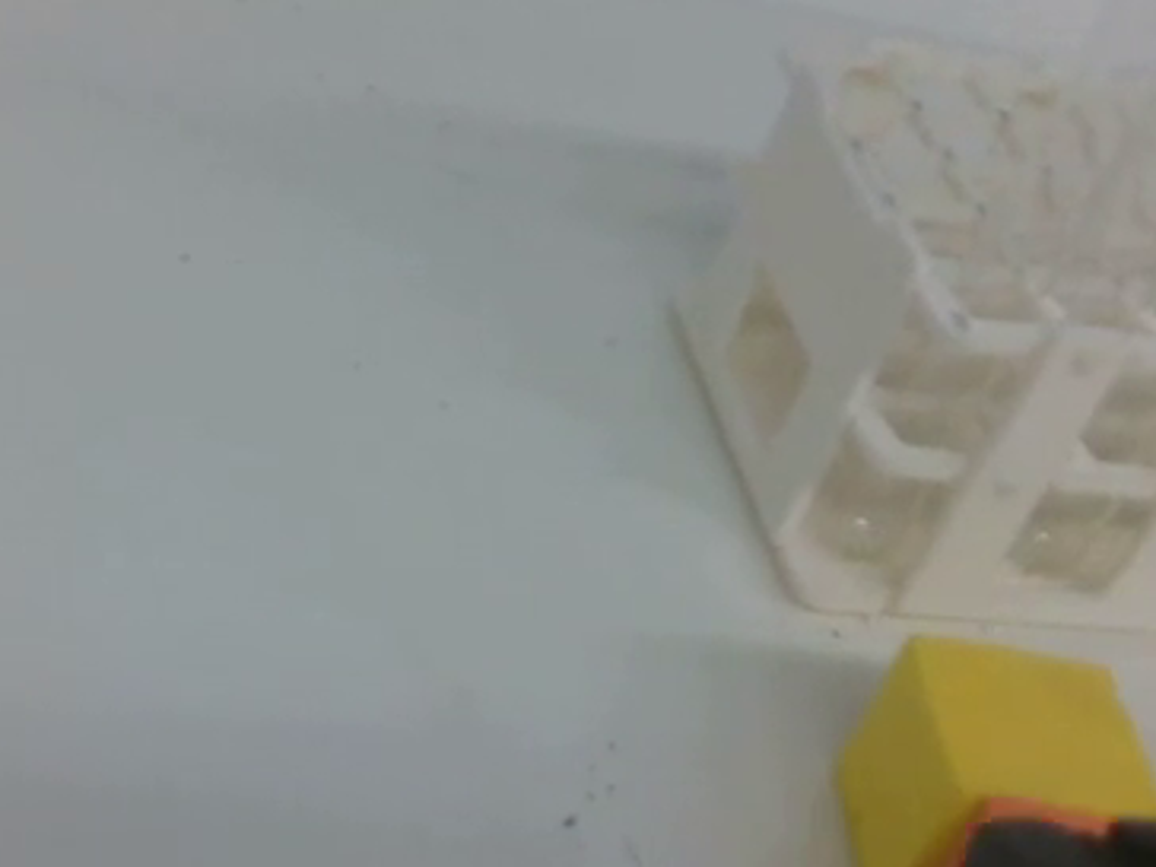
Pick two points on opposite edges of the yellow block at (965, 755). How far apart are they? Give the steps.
Actual span ≈ 4.5 cm
Edge pixels: (847, 804), (1115, 695)
Apparent span = √((1115 − 847)² + (804 − 695)²) = 289 px
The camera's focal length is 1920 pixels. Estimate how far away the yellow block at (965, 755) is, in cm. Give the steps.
Depth = focal length × actual span / apparent span = 1920 × 4.5 / 289 = 29.9 cm
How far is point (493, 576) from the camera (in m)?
0.347
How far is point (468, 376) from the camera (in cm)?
39.8
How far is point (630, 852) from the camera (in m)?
0.299
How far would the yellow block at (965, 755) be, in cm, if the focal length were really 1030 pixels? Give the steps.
Depth = focal length × actual span / apparent span = 1030 × 4.5 / 289 = 16.0 cm
